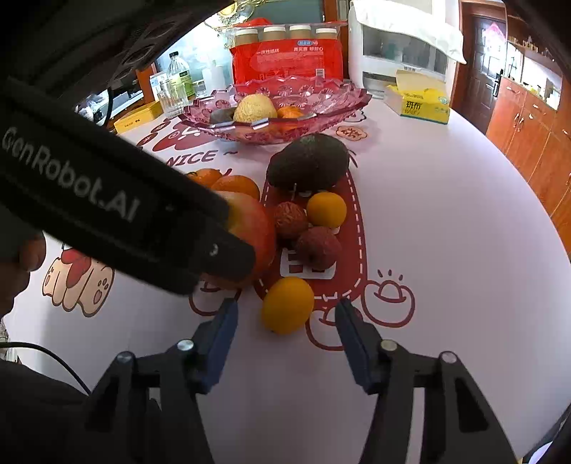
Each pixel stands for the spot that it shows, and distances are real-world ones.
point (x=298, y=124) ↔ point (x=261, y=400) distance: 0.231 metres
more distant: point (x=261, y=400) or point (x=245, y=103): point (x=245, y=103)
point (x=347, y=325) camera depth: 0.091 metres
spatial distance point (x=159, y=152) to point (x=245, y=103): 0.203 metres
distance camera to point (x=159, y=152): 0.325 metres
